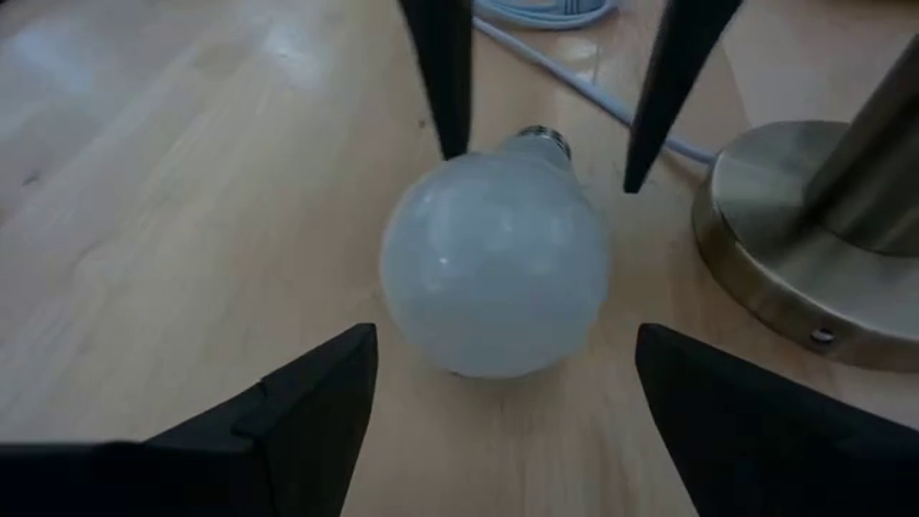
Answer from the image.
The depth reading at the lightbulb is 9.9 cm.
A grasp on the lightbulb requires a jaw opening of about 5.5 cm.
